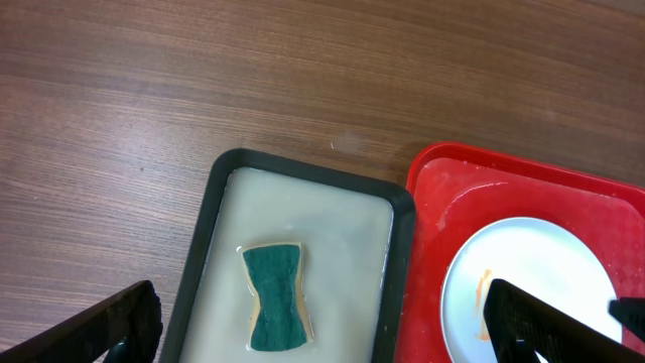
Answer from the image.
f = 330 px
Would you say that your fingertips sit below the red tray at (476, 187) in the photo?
Yes.

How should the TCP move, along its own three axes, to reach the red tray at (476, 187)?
Shift 16.5 cm right, 8.6 cm down and 24.1 cm forward.

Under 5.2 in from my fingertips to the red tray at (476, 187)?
No.

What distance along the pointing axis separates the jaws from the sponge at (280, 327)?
Looks like 12.5 cm.

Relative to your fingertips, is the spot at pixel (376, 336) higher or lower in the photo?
The spot at pixel (376, 336) is lower in the photo.

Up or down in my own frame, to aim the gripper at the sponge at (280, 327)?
For pointing at the sponge at (280, 327), the required vertical shift in the tool frame is down.

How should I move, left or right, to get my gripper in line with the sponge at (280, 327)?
I'd say left.

